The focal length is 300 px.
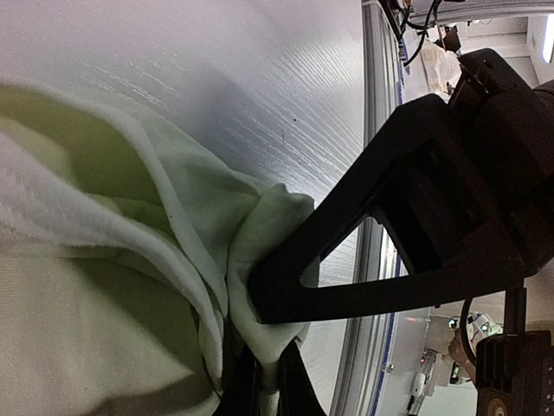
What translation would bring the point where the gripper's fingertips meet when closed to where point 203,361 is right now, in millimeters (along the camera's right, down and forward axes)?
(-23, 3, -1)

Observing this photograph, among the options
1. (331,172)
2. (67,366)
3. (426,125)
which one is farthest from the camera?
(331,172)

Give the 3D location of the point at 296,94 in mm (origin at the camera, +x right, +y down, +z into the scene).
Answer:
(14, -56, 146)

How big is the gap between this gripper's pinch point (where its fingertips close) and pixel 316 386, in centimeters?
10.1

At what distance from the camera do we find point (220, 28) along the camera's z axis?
10.1 cm

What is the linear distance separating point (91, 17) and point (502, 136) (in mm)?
121

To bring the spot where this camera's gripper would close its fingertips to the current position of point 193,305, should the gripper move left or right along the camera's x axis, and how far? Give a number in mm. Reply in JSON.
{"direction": "left", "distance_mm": 23}

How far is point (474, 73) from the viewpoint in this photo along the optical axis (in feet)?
0.22

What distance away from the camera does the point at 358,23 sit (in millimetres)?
250

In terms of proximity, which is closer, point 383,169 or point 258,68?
point 383,169

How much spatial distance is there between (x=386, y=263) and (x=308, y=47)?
183mm

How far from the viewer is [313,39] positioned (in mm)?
166

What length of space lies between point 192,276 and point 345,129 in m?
0.16

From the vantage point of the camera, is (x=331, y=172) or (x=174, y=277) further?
(x=331, y=172)

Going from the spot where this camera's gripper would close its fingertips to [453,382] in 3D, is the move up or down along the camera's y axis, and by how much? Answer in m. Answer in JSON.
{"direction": "down", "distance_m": 0.525}

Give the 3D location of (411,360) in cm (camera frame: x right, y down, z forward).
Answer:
(25.8, 28.4, 43.9)

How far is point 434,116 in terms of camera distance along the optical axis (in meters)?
0.08

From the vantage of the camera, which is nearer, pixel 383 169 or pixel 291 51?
pixel 383 169

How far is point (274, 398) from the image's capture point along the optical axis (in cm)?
7.8

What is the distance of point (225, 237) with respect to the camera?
98 mm

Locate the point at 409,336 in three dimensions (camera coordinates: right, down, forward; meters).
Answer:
(0.210, 0.199, 0.375)

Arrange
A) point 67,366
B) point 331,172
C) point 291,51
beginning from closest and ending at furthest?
1. point 67,366
2. point 291,51
3. point 331,172

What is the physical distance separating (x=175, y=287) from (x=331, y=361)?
0.15m

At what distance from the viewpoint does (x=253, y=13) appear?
118mm

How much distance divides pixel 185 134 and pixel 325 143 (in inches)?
3.99

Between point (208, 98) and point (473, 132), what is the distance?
0.09 meters

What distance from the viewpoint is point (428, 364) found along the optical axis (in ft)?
2.14
